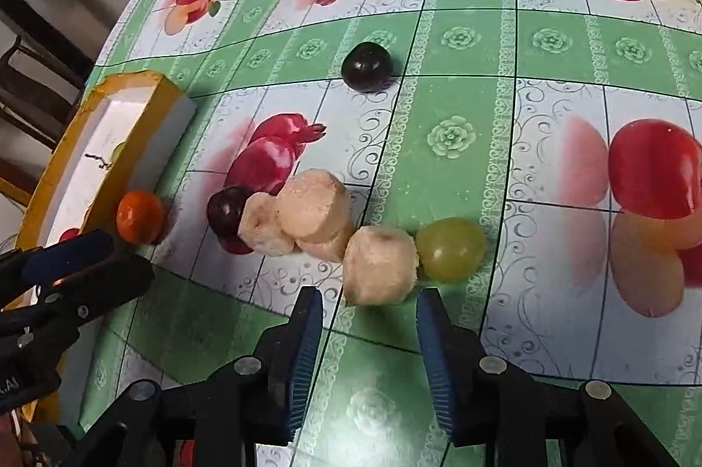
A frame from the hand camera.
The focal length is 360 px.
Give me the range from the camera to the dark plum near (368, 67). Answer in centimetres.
17.8 centimetres

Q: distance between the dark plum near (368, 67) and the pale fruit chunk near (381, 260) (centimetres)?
10.5 centimetres

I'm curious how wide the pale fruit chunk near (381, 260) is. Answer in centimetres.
2.8 centimetres

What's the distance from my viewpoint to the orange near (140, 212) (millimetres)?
194 millimetres

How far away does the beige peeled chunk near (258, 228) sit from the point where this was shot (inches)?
6.0 inches

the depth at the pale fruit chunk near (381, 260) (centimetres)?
12.5 centimetres

